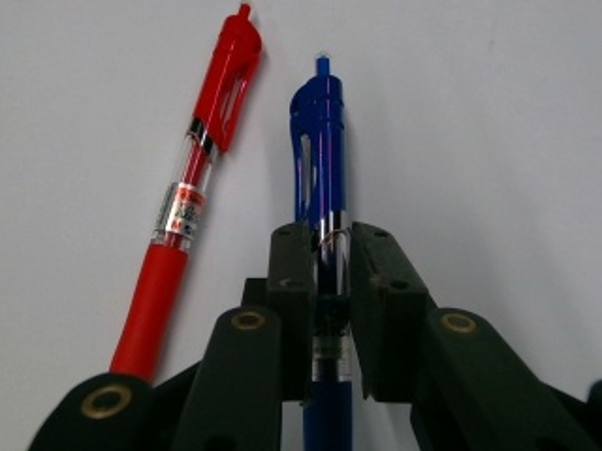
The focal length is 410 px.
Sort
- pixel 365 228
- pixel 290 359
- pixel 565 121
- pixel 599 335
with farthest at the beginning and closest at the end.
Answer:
pixel 565 121 > pixel 599 335 > pixel 365 228 > pixel 290 359

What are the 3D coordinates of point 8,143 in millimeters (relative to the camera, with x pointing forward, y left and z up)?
(137, 101, 28)

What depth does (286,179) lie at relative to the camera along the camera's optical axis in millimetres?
133

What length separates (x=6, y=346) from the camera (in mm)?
115

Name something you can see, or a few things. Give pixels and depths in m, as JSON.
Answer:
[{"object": "blue pen", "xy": [318, 141], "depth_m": 0.098}, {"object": "red pen", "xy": [190, 192], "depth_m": 0.121}]

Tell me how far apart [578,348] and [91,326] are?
140 mm

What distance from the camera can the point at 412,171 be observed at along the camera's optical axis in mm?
134

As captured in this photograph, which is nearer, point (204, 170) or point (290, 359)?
point (290, 359)

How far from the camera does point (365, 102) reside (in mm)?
143

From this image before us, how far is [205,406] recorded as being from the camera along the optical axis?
0.166 ft

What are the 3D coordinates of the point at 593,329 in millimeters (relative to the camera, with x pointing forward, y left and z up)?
(119, -83, -30)

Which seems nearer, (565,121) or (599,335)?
(599,335)

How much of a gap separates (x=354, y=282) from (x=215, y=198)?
0.06 m

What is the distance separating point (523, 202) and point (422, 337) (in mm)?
83

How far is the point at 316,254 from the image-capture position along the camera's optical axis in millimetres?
94

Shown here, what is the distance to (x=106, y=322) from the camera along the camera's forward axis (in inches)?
4.64

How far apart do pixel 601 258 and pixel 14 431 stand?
0.18 metres

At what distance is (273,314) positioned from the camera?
7.0 centimetres
